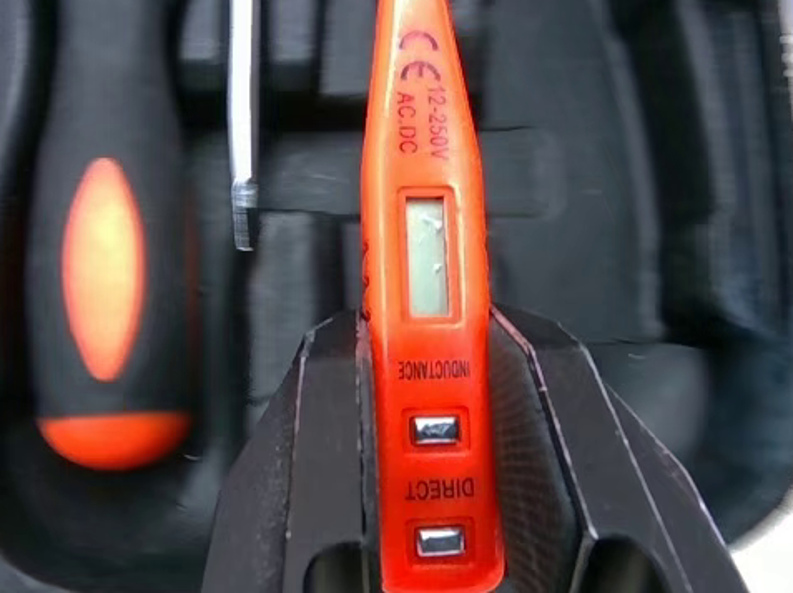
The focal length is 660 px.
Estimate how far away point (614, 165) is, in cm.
14.2
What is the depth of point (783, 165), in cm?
11.6
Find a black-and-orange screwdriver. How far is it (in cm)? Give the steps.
Pixel: (108, 238)
Opposite edges: (33, 190), (183, 185)
Size in pixels = √((183 − 33)² + (190 − 185)²) = 150 px
Real size ≈ 2.3 cm
Depth = focal length × real size ÷ size in pixels = 660 × 2.3 ÷ 150 = 10.1 cm
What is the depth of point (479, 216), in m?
0.10
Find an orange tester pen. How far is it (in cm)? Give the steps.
Pixel: (426, 288)
Opposite edges: (365, 255), (486, 249)
Size in pixels = √((486 − 365)² + (255 − 249)²) = 121 px
Real size ≈ 1.7 cm
Depth = focal length × real size ÷ size in pixels = 660 × 1.7 ÷ 121 = 9.3 cm
